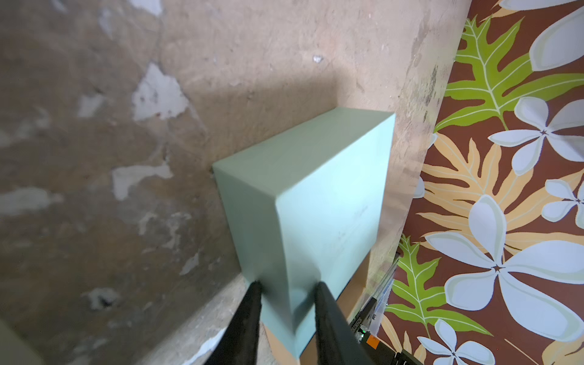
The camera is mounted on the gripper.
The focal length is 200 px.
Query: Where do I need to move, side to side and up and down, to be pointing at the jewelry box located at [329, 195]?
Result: Right by 15 mm, then up by 48 mm
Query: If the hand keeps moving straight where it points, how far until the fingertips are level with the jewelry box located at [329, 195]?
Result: Approx. 5 mm
